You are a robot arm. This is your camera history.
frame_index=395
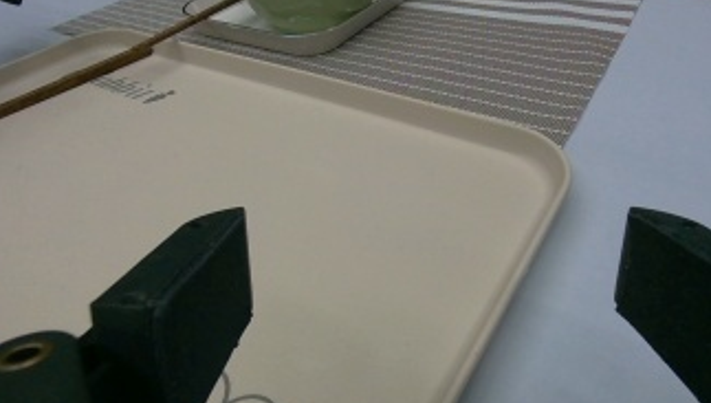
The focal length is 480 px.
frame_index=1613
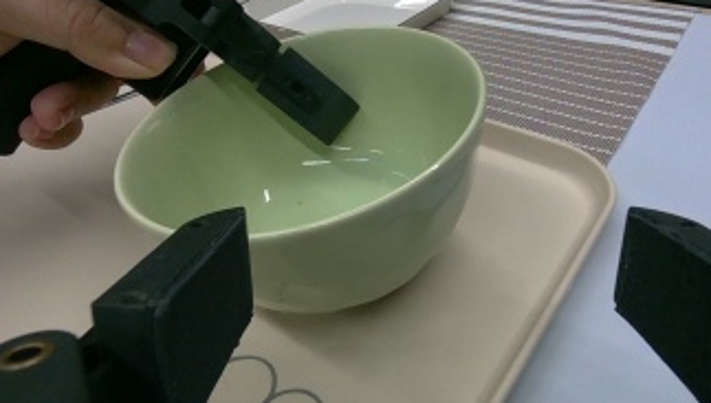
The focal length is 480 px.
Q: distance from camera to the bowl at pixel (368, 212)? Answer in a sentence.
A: That's 12.2 centimeters.
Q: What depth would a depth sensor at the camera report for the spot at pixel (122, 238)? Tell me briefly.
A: Close to 22.3 centimeters.
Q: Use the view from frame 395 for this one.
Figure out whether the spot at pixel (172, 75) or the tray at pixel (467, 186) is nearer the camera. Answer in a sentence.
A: The tray at pixel (467, 186) is nearer.
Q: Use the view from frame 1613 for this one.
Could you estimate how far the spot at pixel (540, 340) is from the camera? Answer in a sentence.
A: That's 16.2 centimeters.
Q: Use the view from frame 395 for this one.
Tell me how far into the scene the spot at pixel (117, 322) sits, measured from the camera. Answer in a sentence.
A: The depth is 6.6 centimeters.
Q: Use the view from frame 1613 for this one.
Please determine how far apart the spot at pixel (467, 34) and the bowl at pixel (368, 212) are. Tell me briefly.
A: Looks like 28.2 centimeters.
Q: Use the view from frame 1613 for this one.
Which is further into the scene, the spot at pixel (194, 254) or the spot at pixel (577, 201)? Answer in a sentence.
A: The spot at pixel (577, 201), it's more distant.
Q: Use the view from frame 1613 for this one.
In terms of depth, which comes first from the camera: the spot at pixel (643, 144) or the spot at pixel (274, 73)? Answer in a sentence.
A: The spot at pixel (274, 73) is the nearer one.
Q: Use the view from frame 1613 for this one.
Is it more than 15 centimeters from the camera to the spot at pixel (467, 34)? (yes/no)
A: Yes.
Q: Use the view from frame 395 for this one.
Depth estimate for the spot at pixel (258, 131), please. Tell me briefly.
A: Maybe 26.9 centimeters.
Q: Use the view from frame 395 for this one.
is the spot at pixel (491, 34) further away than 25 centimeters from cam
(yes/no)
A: Yes.
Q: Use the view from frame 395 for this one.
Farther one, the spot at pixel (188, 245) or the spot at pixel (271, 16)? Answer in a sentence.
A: I think the spot at pixel (271, 16).
